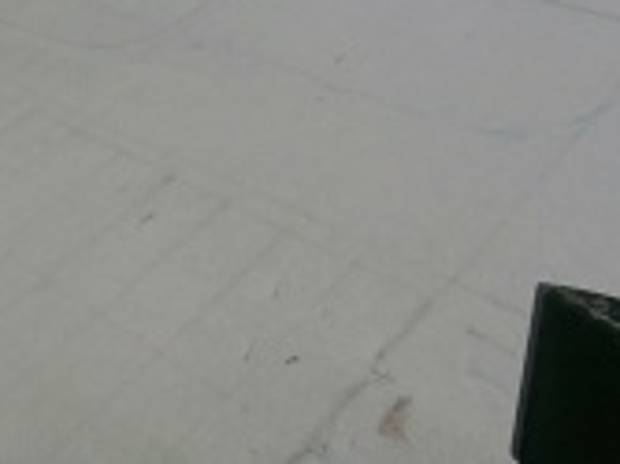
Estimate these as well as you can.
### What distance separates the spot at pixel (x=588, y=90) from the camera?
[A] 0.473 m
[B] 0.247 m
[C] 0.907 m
[B] 0.247 m

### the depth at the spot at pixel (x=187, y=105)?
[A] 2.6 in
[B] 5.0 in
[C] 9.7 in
[C] 9.7 in

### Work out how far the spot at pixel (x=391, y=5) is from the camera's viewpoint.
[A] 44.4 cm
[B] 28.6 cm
[B] 28.6 cm

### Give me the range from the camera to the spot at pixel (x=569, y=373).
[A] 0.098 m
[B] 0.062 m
[A] 0.098 m

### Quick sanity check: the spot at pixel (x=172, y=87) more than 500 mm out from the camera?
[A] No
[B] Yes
[A] No

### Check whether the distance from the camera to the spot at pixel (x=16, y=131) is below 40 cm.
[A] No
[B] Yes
[B] Yes

